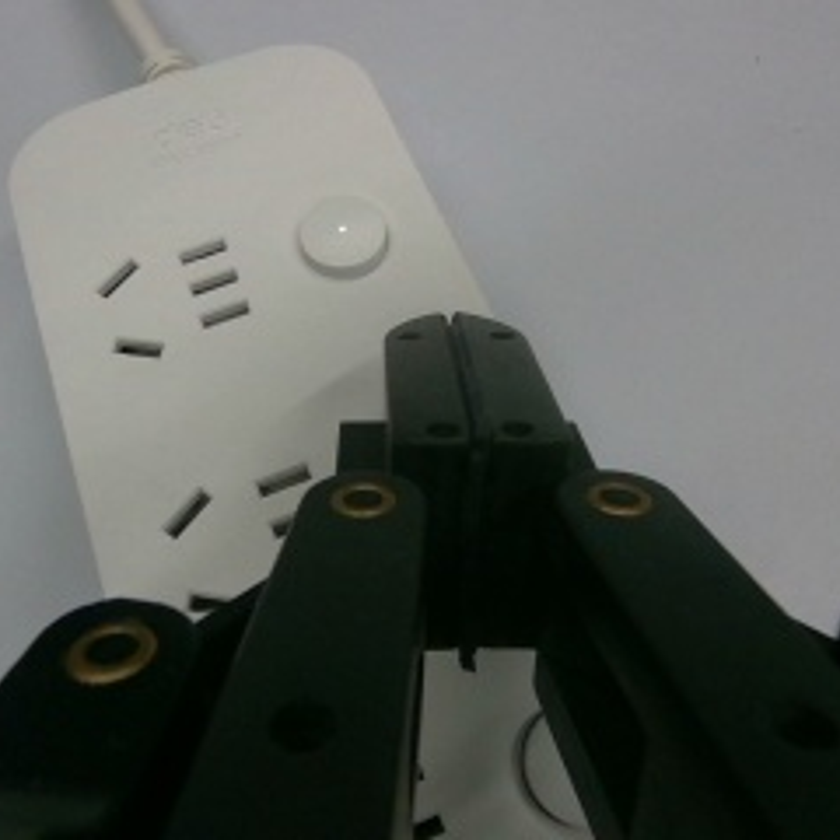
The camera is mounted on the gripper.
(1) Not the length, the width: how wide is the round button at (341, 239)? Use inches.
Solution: 0.6 inches
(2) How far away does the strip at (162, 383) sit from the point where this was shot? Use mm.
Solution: 117 millimeters
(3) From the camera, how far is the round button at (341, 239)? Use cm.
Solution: 12.6 centimeters
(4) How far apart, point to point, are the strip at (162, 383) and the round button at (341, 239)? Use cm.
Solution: 3.7 centimeters
